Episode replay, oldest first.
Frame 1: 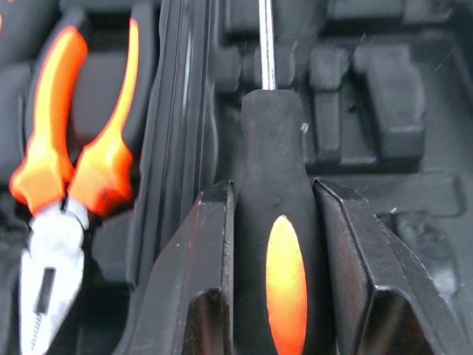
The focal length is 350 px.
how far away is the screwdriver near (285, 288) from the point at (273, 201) 0.020 meters
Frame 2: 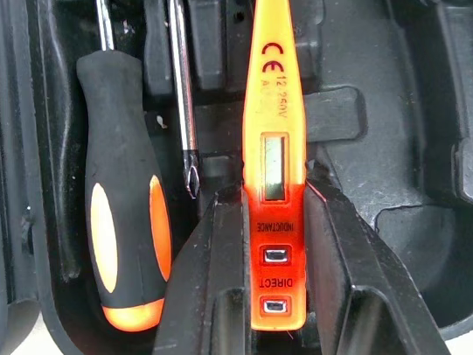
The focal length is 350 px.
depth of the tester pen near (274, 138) 0.090 meters
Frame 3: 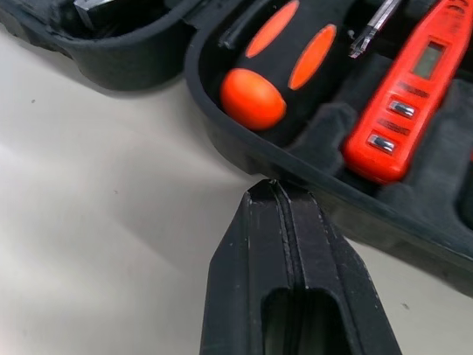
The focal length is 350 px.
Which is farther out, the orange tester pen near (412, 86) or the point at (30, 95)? the point at (30, 95)
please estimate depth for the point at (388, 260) 0.099 meters
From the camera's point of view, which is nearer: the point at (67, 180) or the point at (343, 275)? the point at (343, 275)
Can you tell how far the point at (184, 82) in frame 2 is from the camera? 0.103 meters
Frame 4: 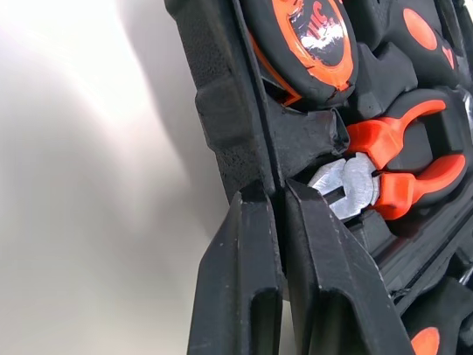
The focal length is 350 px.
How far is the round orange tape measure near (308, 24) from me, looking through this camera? 0.107 meters
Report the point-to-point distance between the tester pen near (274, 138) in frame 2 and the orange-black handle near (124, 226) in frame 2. 0.047 meters
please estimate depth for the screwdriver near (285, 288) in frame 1 0.073 meters
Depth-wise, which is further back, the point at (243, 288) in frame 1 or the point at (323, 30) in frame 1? the point at (323, 30) in frame 1
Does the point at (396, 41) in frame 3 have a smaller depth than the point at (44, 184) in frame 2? no
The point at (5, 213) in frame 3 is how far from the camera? 0.107 meters
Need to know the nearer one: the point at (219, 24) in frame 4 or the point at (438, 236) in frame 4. the point at (219, 24) in frame 4
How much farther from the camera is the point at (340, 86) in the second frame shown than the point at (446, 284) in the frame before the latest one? 0.022 meters
